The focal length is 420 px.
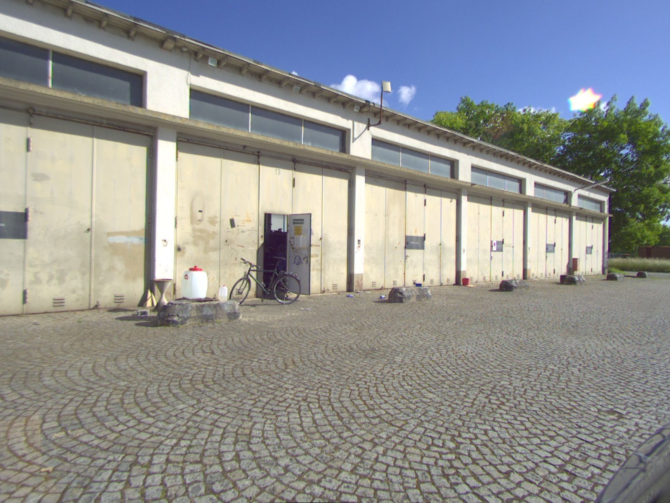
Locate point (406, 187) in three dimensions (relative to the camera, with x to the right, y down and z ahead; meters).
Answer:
(2.46, -2.13, 14.56)

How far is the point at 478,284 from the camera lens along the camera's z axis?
16252 mm

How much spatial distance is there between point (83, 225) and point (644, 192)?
35.9 metres

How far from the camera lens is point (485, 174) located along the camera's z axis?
18.2 metres

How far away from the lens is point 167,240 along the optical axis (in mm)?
8811

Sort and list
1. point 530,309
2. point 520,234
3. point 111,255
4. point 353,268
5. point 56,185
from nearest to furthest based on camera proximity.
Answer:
point 56,185 < point 111,255 < point 530,309 < point 353,268 < point 520,234

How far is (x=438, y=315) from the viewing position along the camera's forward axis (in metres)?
8.81

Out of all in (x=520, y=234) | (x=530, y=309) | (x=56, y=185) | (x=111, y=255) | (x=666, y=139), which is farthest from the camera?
(x=666, y=139)

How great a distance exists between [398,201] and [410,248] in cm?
167

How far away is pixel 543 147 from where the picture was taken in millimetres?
31904

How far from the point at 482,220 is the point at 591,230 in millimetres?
13342

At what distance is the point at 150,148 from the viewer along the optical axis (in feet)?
28.4

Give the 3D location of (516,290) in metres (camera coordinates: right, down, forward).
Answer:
(6.22, 1.28, 14.65)

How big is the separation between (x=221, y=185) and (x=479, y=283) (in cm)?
1195

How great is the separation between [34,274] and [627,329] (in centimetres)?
1097

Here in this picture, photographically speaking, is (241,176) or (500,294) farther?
(500,294)

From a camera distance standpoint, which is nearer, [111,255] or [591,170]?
[111,255]

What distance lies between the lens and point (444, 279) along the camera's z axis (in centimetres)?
1615

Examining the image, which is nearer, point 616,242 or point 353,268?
point 353,268

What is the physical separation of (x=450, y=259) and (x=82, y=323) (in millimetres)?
13048

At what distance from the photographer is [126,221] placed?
840cm

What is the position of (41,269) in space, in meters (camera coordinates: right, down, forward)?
(-5.41, 0.32, 7.37)

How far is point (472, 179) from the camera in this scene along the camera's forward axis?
1716cm
